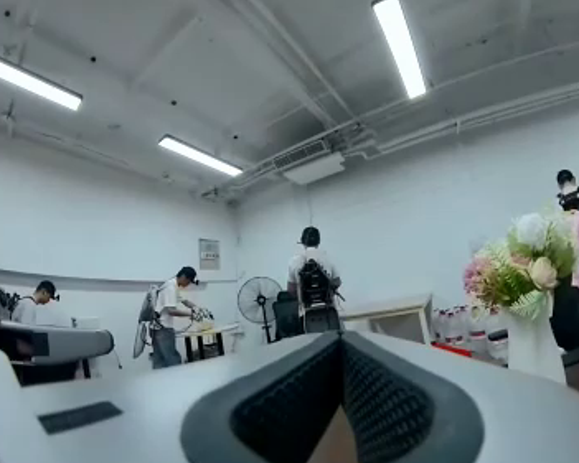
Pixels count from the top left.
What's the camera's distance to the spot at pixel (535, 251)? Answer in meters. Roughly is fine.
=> around 0.22 meters
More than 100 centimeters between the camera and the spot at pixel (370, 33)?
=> yes
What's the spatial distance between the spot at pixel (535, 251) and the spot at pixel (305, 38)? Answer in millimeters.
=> around 2895 millimeters
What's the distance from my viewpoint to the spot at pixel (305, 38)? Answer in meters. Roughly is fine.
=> around 2.22 meters
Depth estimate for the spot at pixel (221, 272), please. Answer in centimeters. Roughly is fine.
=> around 454 centimeters
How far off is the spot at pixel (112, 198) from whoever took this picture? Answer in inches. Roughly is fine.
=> around 128 inches
